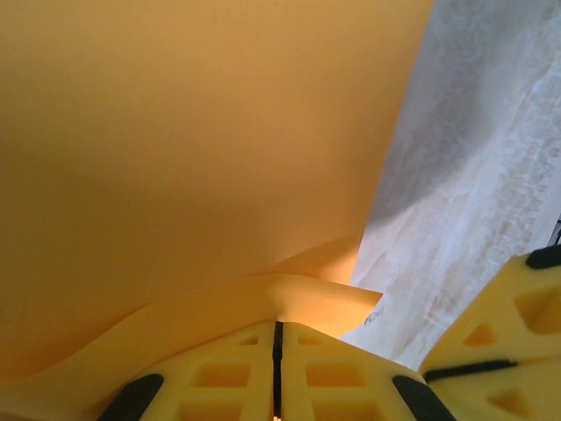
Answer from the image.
Prompt: Depth estimate for point x=407, y=280, please. No need to be exact.
Response: 15 cm

Prompt: Which object lies further away from the lens, point x=362, y=64 or point x=387, y=196?
Response: point x=387, y=196

Prompt: distance from camera to point x=504, y=123? No need to be exact.
Response: 16 cm

Prompt: Distance, point x=387, y=196 to point x=255, y=314? No need to be exact.
Response: 6 cm

Prompt: Estimate the camera's range to point x=383, y=125. No need to be exact.
Response: 9 cm

